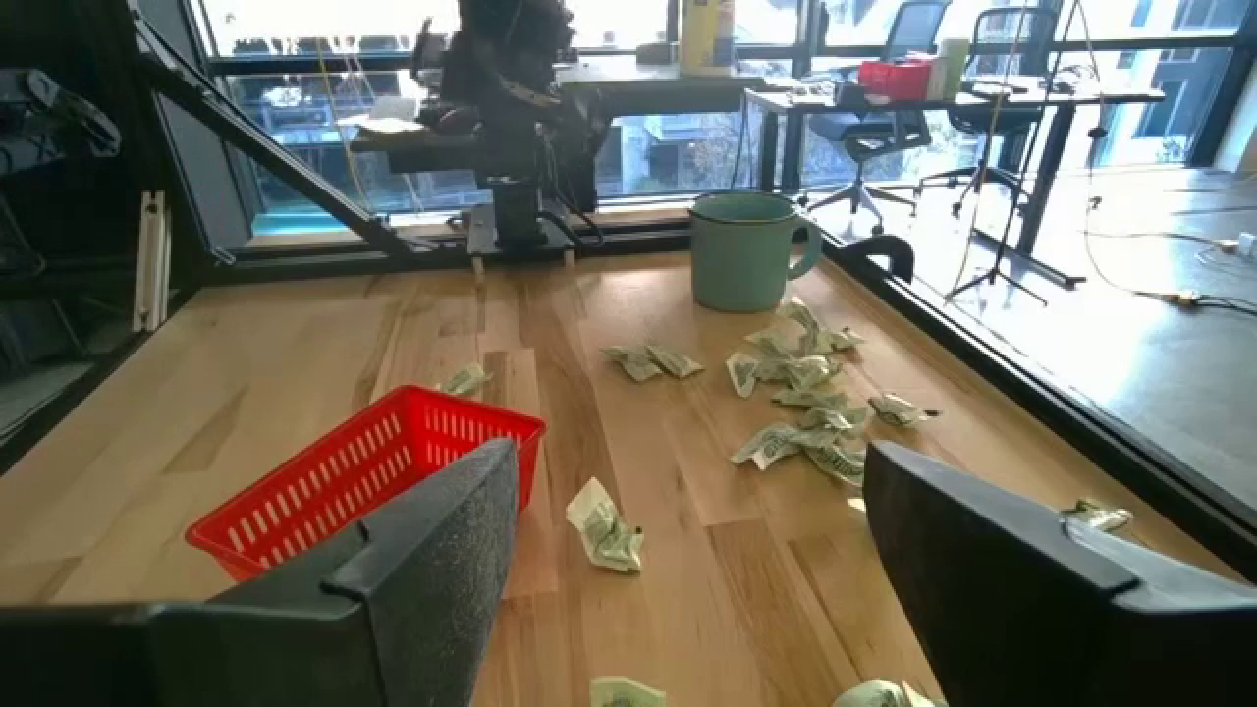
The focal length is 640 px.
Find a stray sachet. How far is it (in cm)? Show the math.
Location: (613, 541)
Edges: (573, 497), (638, 570)
Size in pixels = √((638 − 573)² + (570 − 497)²) = 98 px
Actual size ≈ 5.6 cm
Depth = focal length × actual size / size in pixels = 640 × 5.6 / 98 = 36.6 cm
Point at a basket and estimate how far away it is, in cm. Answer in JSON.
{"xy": [421, 425], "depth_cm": 41.8}
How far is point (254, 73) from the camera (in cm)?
248.8
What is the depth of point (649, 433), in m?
0.469
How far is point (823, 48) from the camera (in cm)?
326.0
